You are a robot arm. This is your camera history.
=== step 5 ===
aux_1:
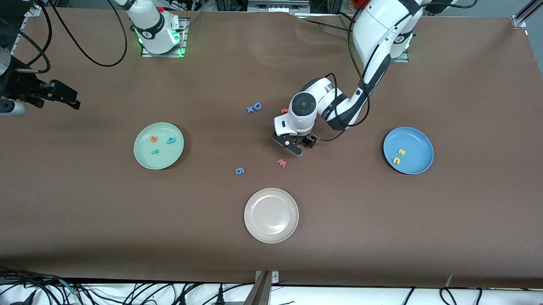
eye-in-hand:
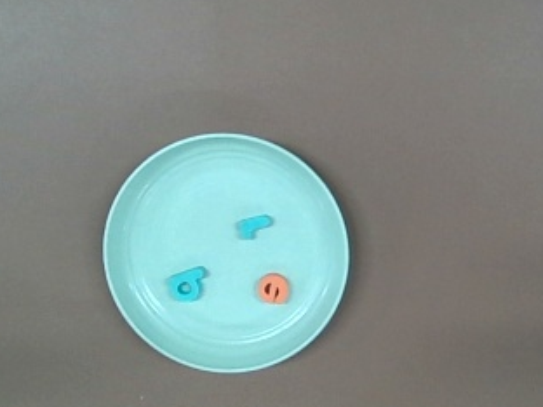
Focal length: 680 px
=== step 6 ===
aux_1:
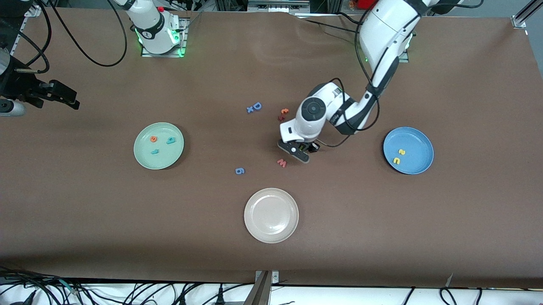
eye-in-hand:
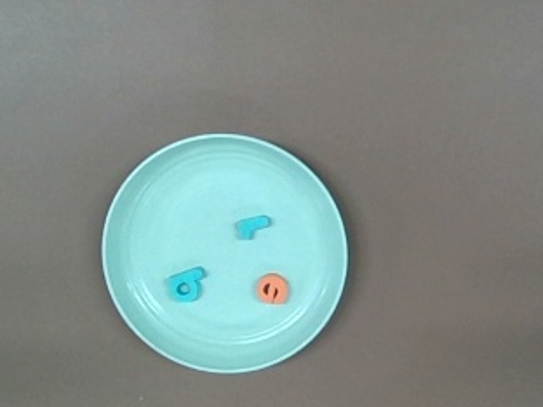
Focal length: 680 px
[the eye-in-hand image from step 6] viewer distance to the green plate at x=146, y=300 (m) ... 0.568
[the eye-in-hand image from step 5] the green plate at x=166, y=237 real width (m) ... 0.201
